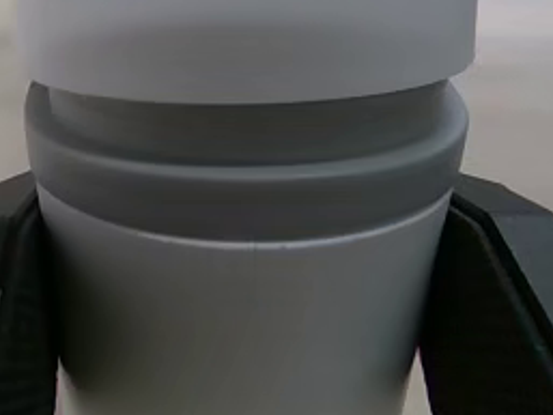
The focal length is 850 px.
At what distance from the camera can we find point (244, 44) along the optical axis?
2.54 inches

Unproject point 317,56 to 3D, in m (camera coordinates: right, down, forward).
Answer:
(0.003, -0.012, 0.066)

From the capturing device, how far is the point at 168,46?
0.064m

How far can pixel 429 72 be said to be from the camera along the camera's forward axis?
70 mm

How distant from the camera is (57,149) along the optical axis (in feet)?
0.234

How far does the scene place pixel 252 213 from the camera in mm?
69

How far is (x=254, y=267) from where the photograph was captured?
7.2 cm

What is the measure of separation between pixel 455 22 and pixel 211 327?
3.3cm

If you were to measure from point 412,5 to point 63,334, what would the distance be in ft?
0.152

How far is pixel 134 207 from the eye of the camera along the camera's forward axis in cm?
7.0

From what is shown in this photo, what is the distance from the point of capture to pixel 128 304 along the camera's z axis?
76 mm

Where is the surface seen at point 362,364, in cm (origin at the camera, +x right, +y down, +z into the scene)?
(0.8, 1.5, 8.3)

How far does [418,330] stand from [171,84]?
4.0 centimetres

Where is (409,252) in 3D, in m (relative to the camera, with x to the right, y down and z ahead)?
(0.012, 0.004, 0.078)

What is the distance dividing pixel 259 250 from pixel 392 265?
0.52 inches

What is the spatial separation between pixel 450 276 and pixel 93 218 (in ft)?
0.117

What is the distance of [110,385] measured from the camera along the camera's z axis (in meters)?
0.084
